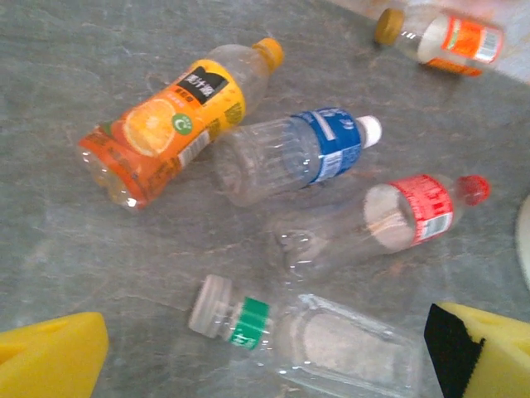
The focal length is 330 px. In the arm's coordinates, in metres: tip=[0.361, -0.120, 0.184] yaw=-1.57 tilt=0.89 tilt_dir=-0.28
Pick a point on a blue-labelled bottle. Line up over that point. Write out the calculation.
Blue-labelled bottle: at (266, 159)
Where the gripper would land: (199, 328)
Gap right in the image ≈ 0.037 m
Gap up in the image ≈ 0.117 m
Image right, in the arm's axes = (cos(yaw), sin(yaw)) = (cos(-1.57), sin(-1.57)) = (0.001, -1.000)
Image up, in the arm's axes = (-sin(yaw), cos(yaw)) = (1.000, 0.001)
Move = gap right × image right + gap up × image up = 0.037 × (0.001, -1.000) + 0.117 × (1.000, 0.001) = (0.117, -0.037) m
New position = tip + move = (0.361, -0.120) + (0.117, -0.037) = (0.478, -0.157) m
Distance to move = √(0.117² + (-0.037)²) = 0.123 m
Lined up already (within 0.02 m)? 0.123 ≥ 0.02, so no
